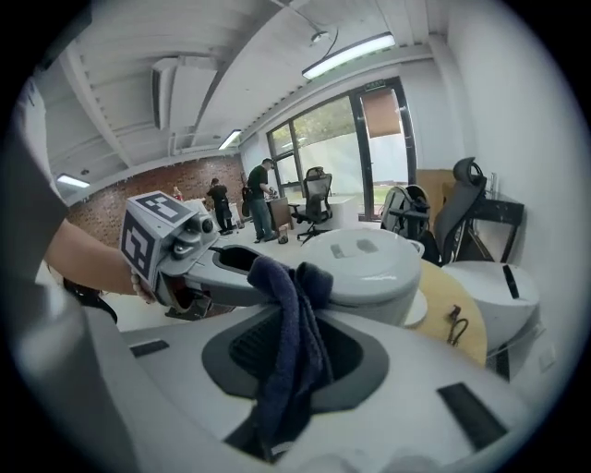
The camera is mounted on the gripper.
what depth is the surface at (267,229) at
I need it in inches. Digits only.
101.8
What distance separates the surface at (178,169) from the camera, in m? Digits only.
2.961
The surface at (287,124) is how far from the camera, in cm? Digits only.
288.0
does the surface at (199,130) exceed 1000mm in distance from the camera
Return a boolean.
true
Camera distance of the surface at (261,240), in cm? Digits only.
272.5
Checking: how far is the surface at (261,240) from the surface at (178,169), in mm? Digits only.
3219
